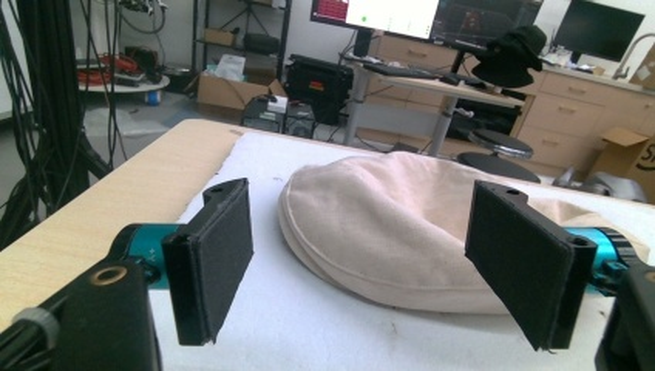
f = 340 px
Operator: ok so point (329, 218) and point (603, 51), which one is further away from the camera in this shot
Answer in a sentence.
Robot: Point (603, 51) is deeper.
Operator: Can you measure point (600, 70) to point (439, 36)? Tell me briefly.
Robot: About 1.984 meters apart.
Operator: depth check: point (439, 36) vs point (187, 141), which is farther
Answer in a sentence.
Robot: Point (439, 36) is more distant.
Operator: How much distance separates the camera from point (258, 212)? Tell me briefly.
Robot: Around 0.268 meters.
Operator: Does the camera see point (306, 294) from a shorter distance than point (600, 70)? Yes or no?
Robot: Yes.
